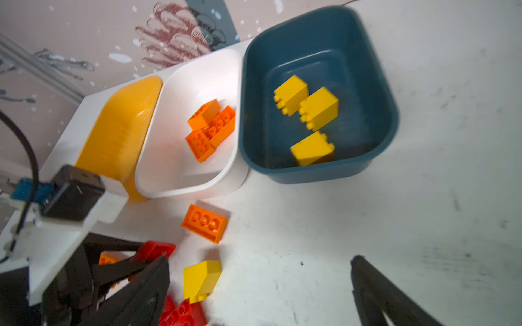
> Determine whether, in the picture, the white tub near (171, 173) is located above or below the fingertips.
In the picture, the white tub near (171, 173) is above the fingertips.
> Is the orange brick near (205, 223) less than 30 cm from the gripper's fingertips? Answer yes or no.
yes
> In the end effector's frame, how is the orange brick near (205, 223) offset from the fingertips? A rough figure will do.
You'd move 7 cm to the left, 10 cm down and 13 cm forward.
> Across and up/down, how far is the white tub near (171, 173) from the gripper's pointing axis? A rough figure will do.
To line the gripper up with the white tub near (171, 173) in its own frame, it should move 15 cm to the left and 7 cm down.
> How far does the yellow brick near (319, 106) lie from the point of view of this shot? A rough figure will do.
Close to 24 cm.
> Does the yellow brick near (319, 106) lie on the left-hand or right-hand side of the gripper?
My answer: right.
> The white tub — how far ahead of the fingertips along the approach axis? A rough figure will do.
Close to 21 cm.
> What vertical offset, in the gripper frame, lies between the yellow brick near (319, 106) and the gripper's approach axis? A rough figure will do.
Roughly 4 cm up.
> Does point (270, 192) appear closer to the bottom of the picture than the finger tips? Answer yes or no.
No.
